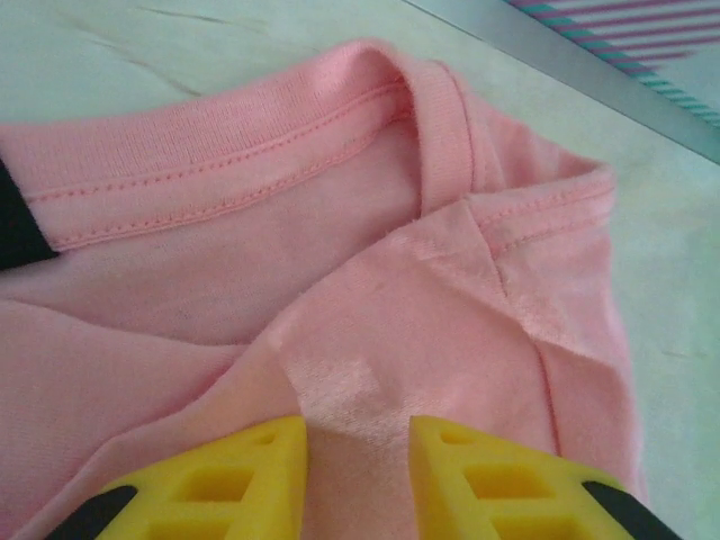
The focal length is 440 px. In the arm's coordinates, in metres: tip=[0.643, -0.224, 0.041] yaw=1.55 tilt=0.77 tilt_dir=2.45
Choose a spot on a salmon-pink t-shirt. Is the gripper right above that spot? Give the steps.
Salmon-pink t-shirt: pixel (371, 315)
Going straight down, the gripper lands at: (353, 436)
Error right in the picture ≈ 0.004 m
Error up in the picture ≈ 0.025 m
Picture right, in the arm's axes = (cos(yaw), sin(yaw)) = (cos(1.55), sin(1.55)) = (0.021, 1.000)
Picture up, in the arm's axes = (-sin(yaw), cos(yaw)) = (-1.000, 0.021)
Move = error right × picture right + error up × picture up = 0.004 × (0.021, 1.000) + 0.025 × (-1.000, 0.021) = (-0.025, 0.005) m
New position = tip + move = (0.643, -0.224) + (-0.025, 0.005) = (0.618, -0.219) m
Length of the move = √((-0.025)² + 0.005²) = 0.025 m
Lined up (within 0.02 m)? 0.025 ≥ 0.02, so no
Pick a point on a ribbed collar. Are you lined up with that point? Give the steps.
Ribbed collar: pixel (225, 158)
Going straight down, the gripper lands at: (353, 436)
Error right in the picture ≈ -0.028 m
Error up in the picture ≈ 0.056 m
Picture right, in the arm's axes = (cos(yaw), sin(yaw)) = (cos(1.55), sin(1.55)) = (0.021, 1.000)
Picture up, in the arm's axes = (-sin(yaw), cos(yaw)) = (-1.000, 0.021)
Move = error right × picture right + error up × picture up = -0.028 × (0.021, 1.000) + 0.056 × (-1.000, 0.021) = (-0.057, -0.027) m
New position = tip + move = (0.643, -0.224) + (-0.057, -0.027) = (0.586, -0.251) m
Length of the move = √((-0.057)² + (-0.027)²) = 0.063 m
Lined up (within 0.02 m)? 0.063 ≥ 0.02, so no
